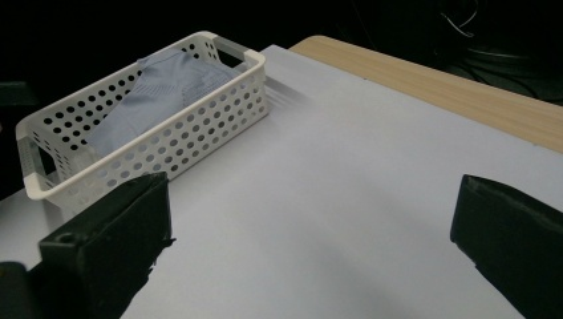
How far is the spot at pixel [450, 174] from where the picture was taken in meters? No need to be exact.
about 0.27 m
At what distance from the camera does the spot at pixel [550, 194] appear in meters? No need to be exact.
about 0.23 m
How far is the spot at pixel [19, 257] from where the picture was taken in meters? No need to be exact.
about 0.30 m
